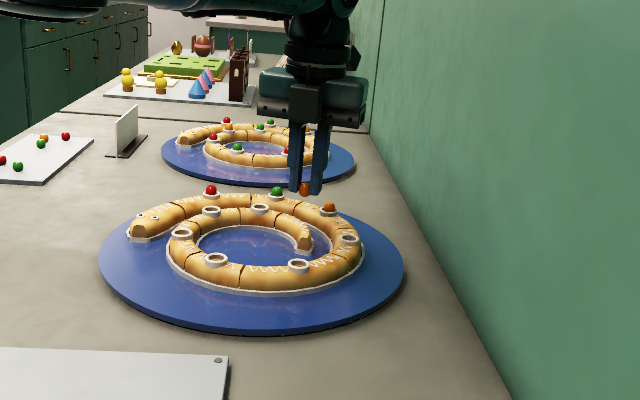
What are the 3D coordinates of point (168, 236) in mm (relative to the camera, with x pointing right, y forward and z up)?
(-174, 690, -42)

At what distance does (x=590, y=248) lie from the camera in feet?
1.25

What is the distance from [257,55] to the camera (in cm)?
232.1

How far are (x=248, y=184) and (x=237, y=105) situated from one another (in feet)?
1.94

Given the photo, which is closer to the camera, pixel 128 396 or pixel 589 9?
pixel 589 9

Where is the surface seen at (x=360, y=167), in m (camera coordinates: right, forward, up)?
(0.071, 1.054, 0.057)

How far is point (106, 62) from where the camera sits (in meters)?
4.45

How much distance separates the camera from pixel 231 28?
3.43 m

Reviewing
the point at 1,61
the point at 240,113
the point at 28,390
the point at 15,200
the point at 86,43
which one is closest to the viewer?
the point at 28,390

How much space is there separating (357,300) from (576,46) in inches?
11.90

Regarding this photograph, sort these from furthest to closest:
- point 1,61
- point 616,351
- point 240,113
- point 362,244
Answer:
point 1,61
point 240,113
point 362,244
point 616,351

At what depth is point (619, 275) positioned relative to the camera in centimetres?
34.8

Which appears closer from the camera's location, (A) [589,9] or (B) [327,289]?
(A) [589,9]

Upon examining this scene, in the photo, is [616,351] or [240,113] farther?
[240,113]

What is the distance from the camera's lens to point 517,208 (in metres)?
0.50

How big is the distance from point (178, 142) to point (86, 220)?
0.33 m

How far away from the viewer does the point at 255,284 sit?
1.896 feet

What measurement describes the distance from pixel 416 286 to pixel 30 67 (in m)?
3.02

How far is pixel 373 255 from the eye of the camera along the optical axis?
0.69m

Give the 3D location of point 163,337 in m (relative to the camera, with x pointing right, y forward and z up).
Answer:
(-0.135, 0.517, -0.119)

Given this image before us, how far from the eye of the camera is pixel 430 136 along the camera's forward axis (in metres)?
0.79

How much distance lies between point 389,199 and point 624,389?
584 mm

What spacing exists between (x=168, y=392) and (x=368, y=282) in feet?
0.83
